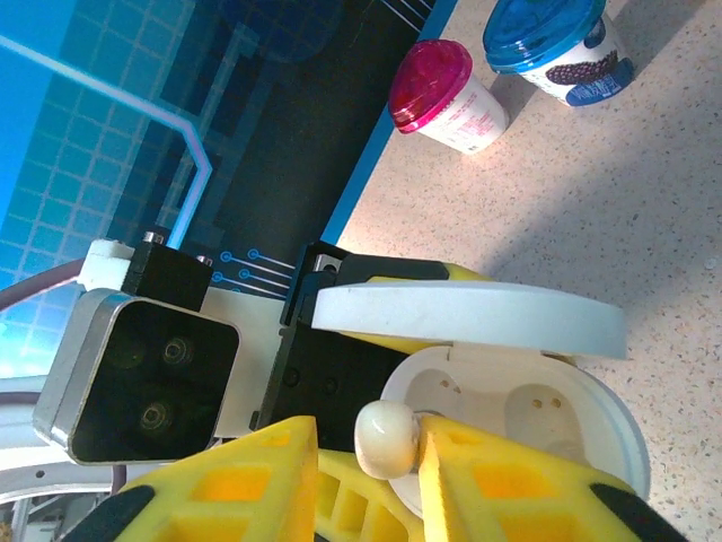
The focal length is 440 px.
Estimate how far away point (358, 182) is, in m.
0.708
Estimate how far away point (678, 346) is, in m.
0.294
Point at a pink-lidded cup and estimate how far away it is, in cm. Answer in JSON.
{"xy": [446, 95], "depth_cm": 41.5}
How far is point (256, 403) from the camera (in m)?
0.155
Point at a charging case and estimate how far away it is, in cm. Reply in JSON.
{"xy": [542, 419], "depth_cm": 8.3}
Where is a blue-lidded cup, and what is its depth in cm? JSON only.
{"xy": [553, 38], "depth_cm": 33.1}
